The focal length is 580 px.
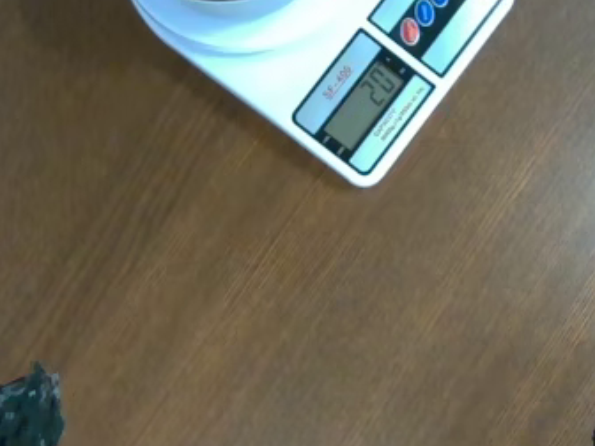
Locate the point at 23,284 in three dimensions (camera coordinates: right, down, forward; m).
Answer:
(-0.164, 0.037, 0.358)

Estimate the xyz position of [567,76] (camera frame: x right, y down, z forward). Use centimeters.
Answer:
(16.5, -8.9, 33.8)

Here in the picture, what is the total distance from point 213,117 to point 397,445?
8.77 inches

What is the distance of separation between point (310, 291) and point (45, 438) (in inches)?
9.86

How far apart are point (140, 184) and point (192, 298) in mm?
76

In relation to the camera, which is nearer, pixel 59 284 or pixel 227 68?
pixel 227 68

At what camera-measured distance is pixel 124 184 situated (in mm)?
357

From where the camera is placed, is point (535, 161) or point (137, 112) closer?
point (535, 161)

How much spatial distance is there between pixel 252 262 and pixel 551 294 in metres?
0.177

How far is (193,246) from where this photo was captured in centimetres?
35.0

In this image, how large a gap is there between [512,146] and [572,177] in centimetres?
4.1

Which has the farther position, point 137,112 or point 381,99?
point 137,112

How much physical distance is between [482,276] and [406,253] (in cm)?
4.7

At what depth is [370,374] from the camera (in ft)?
1.096

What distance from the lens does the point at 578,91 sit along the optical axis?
1.105 feet

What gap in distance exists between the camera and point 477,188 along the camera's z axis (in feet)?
1.107

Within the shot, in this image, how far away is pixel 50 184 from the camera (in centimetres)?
36.2

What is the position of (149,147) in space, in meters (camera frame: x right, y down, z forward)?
(-0.090, -0.046, 0.358)

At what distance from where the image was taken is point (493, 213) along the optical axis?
33.5 centimetres

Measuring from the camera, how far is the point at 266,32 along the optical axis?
31.7 centimetres

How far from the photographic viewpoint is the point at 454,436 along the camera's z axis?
32.7 cm
